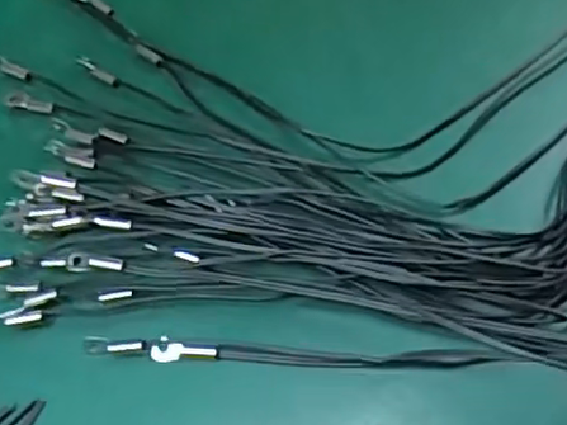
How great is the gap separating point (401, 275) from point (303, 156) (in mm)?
66

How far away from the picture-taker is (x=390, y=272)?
28.3 cm

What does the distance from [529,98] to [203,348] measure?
0.525 ft

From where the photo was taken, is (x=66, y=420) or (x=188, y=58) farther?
(x=188, y=58)

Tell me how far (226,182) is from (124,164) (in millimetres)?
41

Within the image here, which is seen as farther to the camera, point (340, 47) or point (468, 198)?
point (340, 47)

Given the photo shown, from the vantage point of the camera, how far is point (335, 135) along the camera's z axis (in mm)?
317

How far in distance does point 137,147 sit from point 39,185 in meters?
0.04

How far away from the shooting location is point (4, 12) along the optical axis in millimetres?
368

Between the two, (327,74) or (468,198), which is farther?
(327,74)

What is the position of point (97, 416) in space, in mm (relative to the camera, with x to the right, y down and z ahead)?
(-64, 71, 289)

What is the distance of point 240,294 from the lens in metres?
0.29

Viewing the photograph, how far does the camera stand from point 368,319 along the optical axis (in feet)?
0.93

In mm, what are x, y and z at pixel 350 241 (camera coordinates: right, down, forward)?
(25, 11, 289)

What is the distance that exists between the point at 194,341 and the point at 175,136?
0.284 feet

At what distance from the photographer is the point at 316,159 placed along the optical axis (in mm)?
314

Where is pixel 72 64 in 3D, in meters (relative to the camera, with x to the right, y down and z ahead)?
(-0.089, -0.064, 0.350)

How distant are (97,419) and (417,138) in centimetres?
15.7

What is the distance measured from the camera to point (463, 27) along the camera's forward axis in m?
0.33

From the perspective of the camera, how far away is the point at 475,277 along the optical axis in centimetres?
27.6

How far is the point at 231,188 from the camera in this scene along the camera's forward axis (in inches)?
12.20
